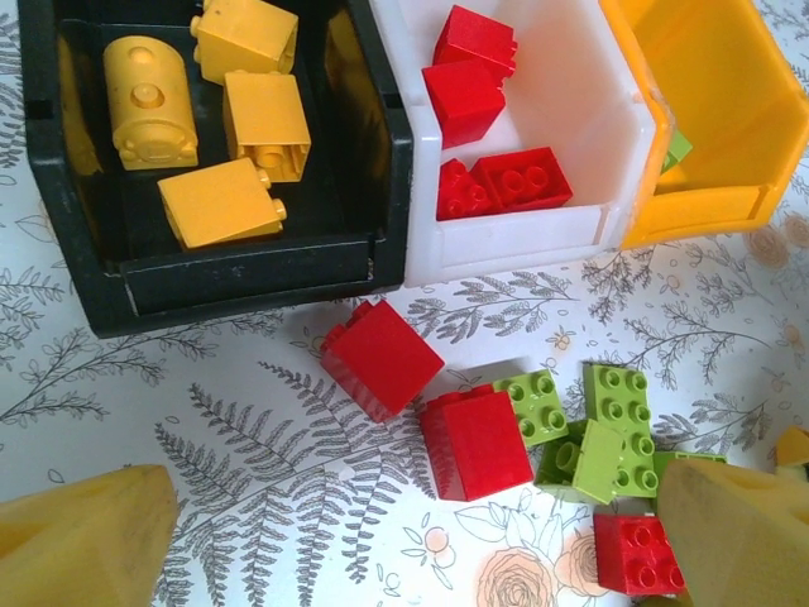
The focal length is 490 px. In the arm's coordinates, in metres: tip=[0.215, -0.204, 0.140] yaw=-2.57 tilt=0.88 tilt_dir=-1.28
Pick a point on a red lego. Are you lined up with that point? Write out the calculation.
Red lego: pixel (377, 359)
Where the gripper would land if lowered vertically: (321, 493)
Error right in the image ≈ 0.015 m
Error up in the image ≈ 0.050 m
Image right, in the arm's axes = (cos(yaw), sin(yaw)) = (cos(-2.57), sin(-2.57)) = (-0.841, -0.541)
Image up, in the arm's axes = (-sin(yaw), cos(yaw)) = (0.541, -0.841)
Move = error right × image right + error up × image up = 0.015 × (-0.841, -0.541) + 0.050 × (0.541, -0.841) = (0.014, -0.050) m
Target = tip + move = (0.215, -0.204) + (0.014, -0.050) = (0.229, -0.254) m
Distance to move = √(0.014² + (-0.050)²) = 0.052 m
Lined up (within 0.02 m)? 0.052 ≥ 0.02, so no
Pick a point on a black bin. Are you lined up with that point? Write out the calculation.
Black bin: pixel (341, 245)
Where the gripper would land if lowered vertically: (321, 493)
Error right in the image ≈ -0.004 m
Error up in the image ≈ 0.090 m
Image right, in the arm's axes = (cos(yaw), sin(yaw)) = (cos(-2.57), sin(-2.57)) = (-0.841, -0.541)
Image up, in the arm's axes = (-sin(yaw), cos(yaw)) = (0.541, -0.841)
Move = error right × image right + error up × image up = -0.004 × (-0.841, -0.541) + 0.090 × (0.541, -0.841) = (0.052, -0.074) m
Target = tip + move = (0.215, -0.204) + (0.052, -0.074) = (0.267, -0.278) m
Distance to move = √(0.052² + (-0.074)²) = 0.090 m
Lined up (within 0.02 m)? 0.090 ≥ 0.02, so no
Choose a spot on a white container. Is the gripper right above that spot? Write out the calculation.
White container: pixel (574, 100)
Where the gripper would land if lowered vertically: (321, 493)
Error right in the image ≈ 0.111 m
Error up in the image ≈ 0.188 m
Image right, in the arm's axes = (cos(yaw), sin(yaw)) = (cos(-2.57), sin(-2.57)) = (-0.841, -0.541)
Image up, in the arm's axes = (-sin(yaw), cos(yaw)) = (0.541, -0.841)
Move = error right × image right + error up × image up = 0.111 × (-0.841, -0.541) + 0.188 × (0.541, -0.841) = (0.008, -0.218) m
Target = tip + move = (0.215, -0.204) + (0.008, -0.218) = (0.223, -0.422) m
Distance to move = √(0.008² + (-0.218)²) = 0.218 m
Lined up (within 0.02 m)? 0.218 ≥ 0.02, so no
